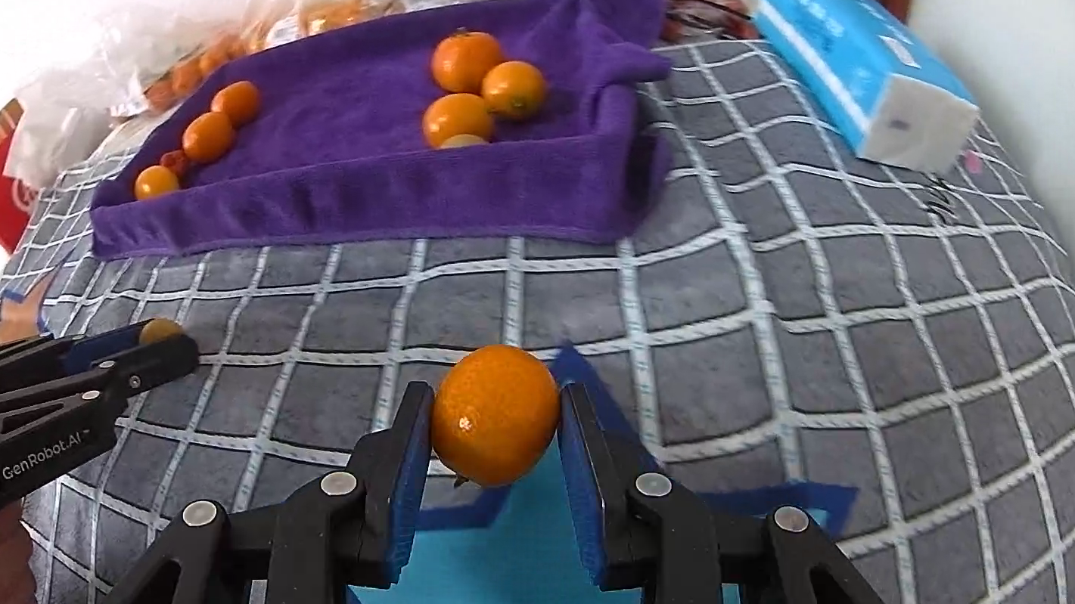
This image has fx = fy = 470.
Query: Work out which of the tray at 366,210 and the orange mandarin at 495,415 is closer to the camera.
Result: The orange mandarin
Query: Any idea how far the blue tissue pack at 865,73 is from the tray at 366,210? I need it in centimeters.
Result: ~25 centimetres
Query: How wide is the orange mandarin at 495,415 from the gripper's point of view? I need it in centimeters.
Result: ~3 centimetres
